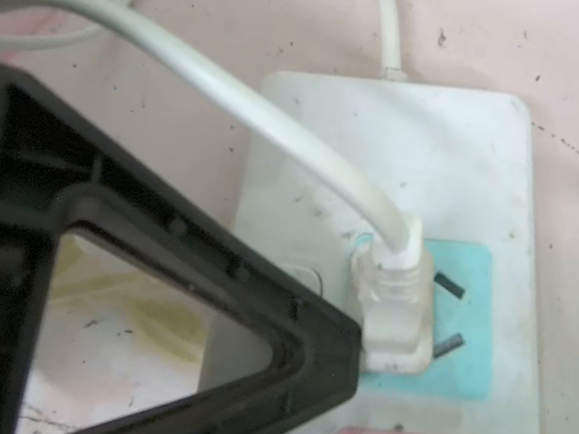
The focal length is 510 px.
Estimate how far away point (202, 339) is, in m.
0.148
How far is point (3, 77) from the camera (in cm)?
7.2
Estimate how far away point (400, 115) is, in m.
0.158
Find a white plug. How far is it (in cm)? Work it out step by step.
Position in the image: (395, 354)
Edge pixels: (356, 299), (432, 290)
Apparent span = √((432 − 356)² + (299 − 290)²) = 77 px
Physical span ≈ 1.8 cm
Distance = focal length × physical span ÷ apparent span = 510 × 1.8 ÷ 77 = 11.9 cm
